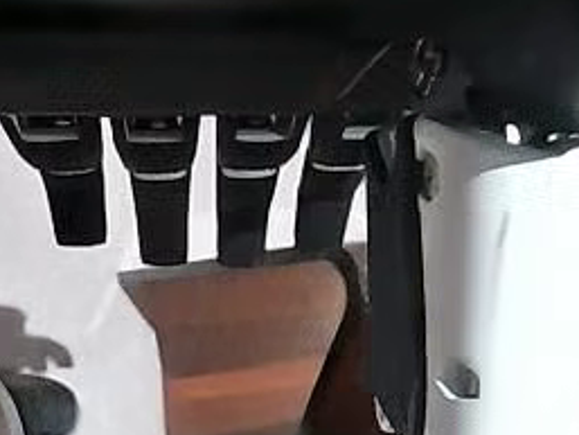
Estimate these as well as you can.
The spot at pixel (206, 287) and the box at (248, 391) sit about 0.11 m from each other.
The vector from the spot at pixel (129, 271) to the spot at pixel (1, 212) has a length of 0.12 m.
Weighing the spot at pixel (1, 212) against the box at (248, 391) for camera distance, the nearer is the spot at pixel (1, 212).
